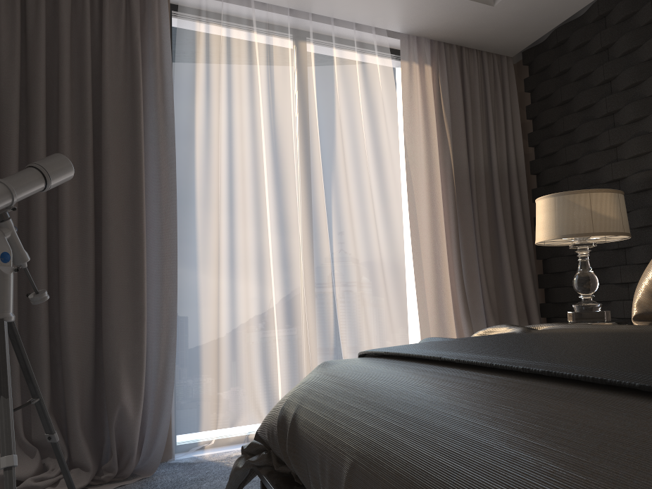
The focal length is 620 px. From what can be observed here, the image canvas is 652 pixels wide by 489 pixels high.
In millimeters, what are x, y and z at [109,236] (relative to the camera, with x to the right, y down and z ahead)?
(-1010, -37, 3021)

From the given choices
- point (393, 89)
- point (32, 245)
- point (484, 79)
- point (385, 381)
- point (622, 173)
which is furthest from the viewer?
point (484, 79)

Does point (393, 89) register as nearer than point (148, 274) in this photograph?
No

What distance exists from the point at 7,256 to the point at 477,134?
2984 mm

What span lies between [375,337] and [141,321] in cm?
140

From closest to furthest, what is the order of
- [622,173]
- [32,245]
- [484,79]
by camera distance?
[32,245], [622,173], [484,79]

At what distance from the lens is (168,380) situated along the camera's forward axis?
3.11 metres

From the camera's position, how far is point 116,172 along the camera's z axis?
3104 millimetres

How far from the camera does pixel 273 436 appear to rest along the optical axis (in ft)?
6.00

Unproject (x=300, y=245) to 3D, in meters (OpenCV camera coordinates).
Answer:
(-0.14, 0.01, 3.55)

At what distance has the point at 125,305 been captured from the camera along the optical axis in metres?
3.00

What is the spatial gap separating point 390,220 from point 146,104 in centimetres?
156

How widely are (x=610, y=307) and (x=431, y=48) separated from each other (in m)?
2.06

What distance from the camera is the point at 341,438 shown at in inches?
50.3

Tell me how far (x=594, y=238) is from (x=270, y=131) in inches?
75.2

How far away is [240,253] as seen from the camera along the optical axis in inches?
134

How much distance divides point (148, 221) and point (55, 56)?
0.90 meters

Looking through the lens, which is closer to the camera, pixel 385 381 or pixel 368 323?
pixel 385 381

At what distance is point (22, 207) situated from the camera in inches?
118

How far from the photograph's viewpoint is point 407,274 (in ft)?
12.7

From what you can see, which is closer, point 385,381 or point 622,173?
point 385,381

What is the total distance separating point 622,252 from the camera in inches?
135

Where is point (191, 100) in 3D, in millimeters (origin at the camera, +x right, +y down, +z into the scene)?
(-714, -776, 3409)
